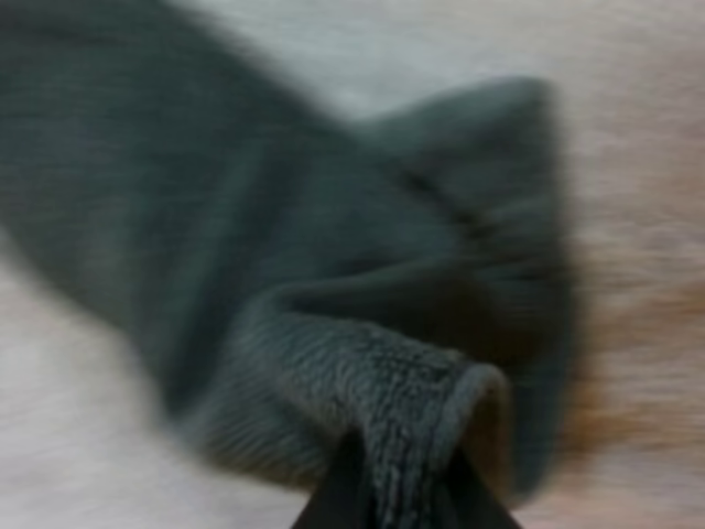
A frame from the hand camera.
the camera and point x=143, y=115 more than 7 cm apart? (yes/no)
Yes

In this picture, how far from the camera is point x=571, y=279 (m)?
Maybe 0.155 m.

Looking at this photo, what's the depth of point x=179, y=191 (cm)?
I'd say 16.9 cm.

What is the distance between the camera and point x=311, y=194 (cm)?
Roughly 16.4 cm from the viewpoint.

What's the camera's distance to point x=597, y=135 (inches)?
Point x=597, y=135 sits about 8.2 in away.

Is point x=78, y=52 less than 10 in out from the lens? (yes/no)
Yes

